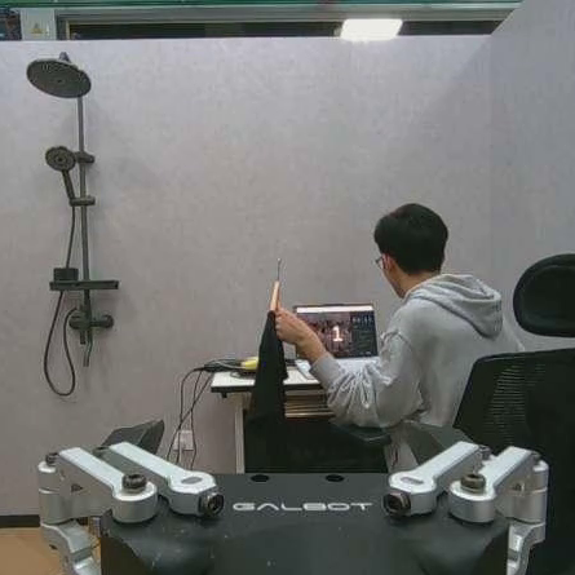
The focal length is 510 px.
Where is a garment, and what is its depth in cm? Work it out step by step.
Position in the image: (449, 323)
Edges: (356, 423), (484, 283)
Size in the image = sqrt((484 - 356)^2 + (423 - 283)^2) = 190 px
Physical size: about 49.2 cm
Depth = focal length * physical size / size in the image = 510 * 49.2 / 190 = 132.1 cm
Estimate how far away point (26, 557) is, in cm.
206.4
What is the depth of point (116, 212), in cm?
224.3
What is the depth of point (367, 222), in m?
2.248
